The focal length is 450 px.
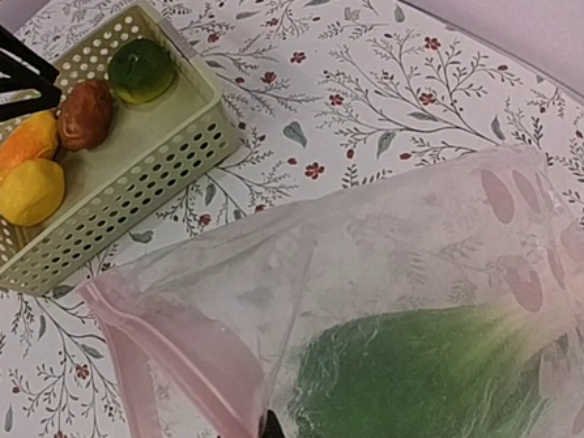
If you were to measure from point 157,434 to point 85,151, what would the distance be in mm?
320

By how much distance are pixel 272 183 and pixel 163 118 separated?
153mm

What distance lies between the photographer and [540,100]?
0.384 m

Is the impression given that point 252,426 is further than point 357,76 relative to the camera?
No

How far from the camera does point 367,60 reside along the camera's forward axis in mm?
441

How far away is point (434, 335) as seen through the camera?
1.048 ft

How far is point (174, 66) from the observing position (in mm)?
479

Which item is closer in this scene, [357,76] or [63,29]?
[357,76]

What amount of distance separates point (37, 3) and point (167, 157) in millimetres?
590

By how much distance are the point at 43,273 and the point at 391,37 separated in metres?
0.433

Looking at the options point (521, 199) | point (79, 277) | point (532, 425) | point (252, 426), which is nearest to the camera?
point (252, 426)

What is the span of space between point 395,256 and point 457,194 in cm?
7.7

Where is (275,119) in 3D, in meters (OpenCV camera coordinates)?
(-0.016, -0.098, 0.434)

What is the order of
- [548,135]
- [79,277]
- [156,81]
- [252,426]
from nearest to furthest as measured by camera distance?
[252,426], [548,135], [79,277], [156,81]

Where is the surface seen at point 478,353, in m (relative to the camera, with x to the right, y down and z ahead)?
(0.138, 0.099, 0.300)

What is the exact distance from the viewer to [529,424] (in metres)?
0.270

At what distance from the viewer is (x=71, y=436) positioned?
34.5cm

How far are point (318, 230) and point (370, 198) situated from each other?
2.06 inches

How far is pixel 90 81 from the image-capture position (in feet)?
1.459

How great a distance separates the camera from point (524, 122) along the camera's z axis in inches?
14.91

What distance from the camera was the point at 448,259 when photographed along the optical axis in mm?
340

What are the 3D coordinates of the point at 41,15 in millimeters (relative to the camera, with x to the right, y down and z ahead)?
(-431, -355, 631)

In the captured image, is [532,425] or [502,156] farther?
[502,156]
